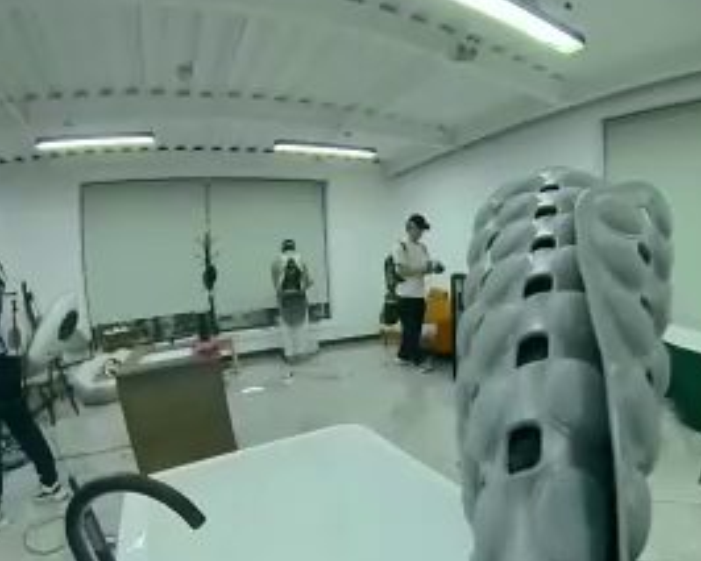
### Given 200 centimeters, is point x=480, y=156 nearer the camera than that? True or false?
False

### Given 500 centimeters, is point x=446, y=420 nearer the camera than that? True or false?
True

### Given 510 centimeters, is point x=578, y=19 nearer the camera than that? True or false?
True

